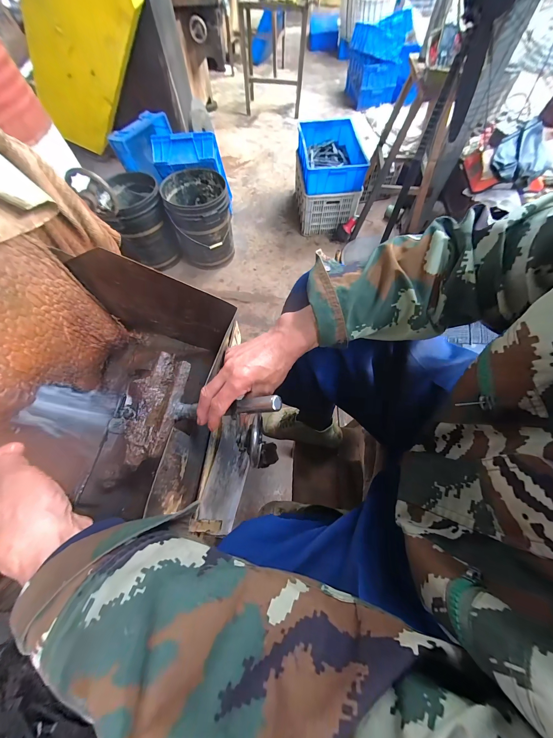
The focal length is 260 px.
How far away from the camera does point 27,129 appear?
1218 mm

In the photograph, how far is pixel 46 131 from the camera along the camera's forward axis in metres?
1.294

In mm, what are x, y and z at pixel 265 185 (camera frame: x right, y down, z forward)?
(-98, -1575, 2206)

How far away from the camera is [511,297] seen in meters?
0.241

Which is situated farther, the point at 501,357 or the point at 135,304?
the point at 135,304

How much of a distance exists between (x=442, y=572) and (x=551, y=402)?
154 mm

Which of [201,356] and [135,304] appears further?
[201,356]

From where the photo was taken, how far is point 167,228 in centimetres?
149.4

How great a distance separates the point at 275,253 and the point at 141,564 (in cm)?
188.3

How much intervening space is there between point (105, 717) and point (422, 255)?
0.436m

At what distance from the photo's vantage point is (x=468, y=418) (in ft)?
0.846

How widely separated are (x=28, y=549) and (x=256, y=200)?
2457mm

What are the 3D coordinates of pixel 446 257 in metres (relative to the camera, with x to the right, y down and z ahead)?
(0.185, -0.121, 0.279)

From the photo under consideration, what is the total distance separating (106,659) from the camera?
0.494ft

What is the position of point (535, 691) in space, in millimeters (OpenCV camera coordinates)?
(113, 141, 112)

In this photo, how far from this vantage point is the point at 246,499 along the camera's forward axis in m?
1.077

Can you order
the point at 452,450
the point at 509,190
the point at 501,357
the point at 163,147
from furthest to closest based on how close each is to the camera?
the point at 163,147 > the point at 509,190 > the point at 452,450 > the point at 501,357

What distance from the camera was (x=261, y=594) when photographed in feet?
0.589

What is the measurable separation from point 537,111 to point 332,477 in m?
2.440

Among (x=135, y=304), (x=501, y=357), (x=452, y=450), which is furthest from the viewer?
(x=135, y=304)

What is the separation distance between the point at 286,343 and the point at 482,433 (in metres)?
0.224

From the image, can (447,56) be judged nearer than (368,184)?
Yes

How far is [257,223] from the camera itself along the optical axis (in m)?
1.993
